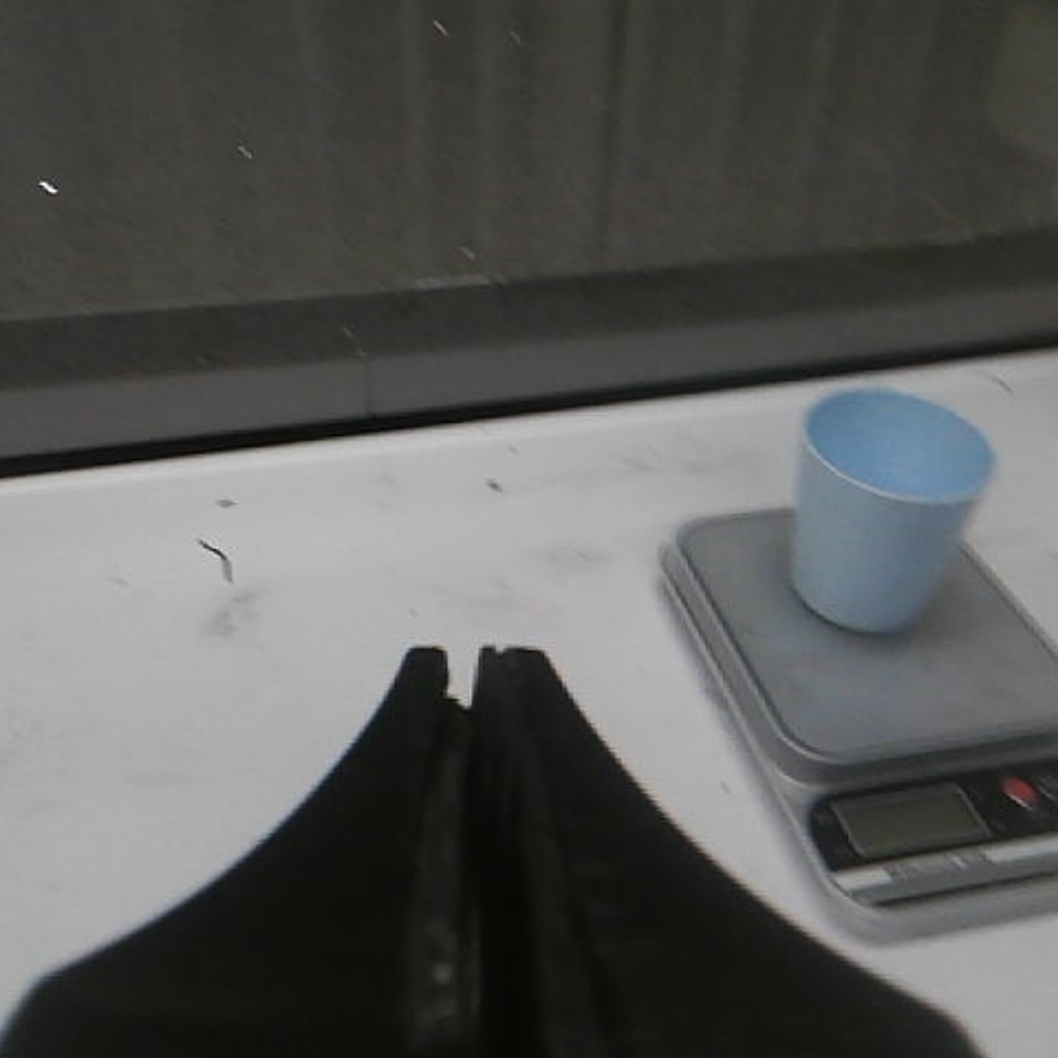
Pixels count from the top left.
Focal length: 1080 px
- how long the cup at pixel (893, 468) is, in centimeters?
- close to 10.1 centimeters
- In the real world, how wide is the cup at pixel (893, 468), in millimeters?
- I'd say 69 millimeters.
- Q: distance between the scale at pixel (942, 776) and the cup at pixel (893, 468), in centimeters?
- ~13.0 centimeters
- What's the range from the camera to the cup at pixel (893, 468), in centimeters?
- I'd estimate 47.3 centimeters.
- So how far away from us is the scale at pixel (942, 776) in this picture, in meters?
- The scale at pixel (942, 776) sits about 0.432 meters away.
